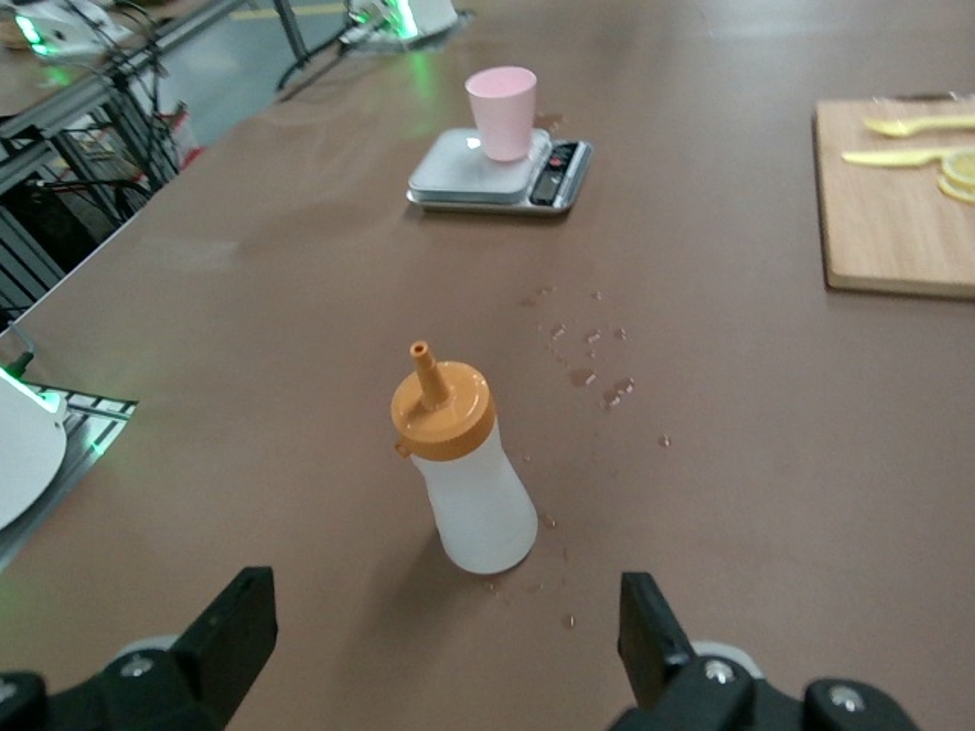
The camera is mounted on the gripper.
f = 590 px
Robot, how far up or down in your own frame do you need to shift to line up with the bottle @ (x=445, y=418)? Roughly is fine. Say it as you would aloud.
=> up twenty millimetres
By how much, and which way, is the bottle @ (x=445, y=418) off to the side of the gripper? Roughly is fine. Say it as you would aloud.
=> left ten millimetres
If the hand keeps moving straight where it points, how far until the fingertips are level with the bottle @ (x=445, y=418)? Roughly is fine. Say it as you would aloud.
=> one hundred thirty millimetres
